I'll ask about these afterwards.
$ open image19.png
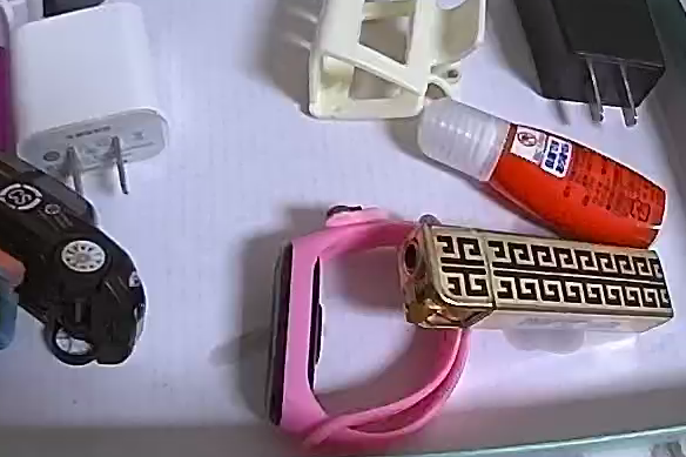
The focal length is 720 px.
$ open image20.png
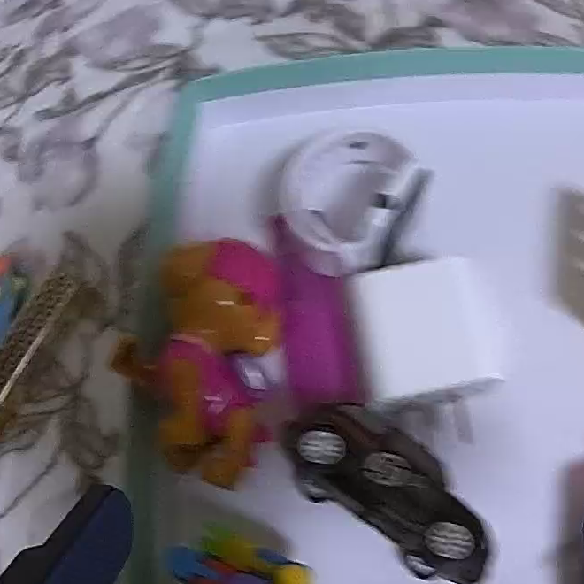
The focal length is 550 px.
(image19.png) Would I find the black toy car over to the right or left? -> Left
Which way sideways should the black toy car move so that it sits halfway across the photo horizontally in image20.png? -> Left
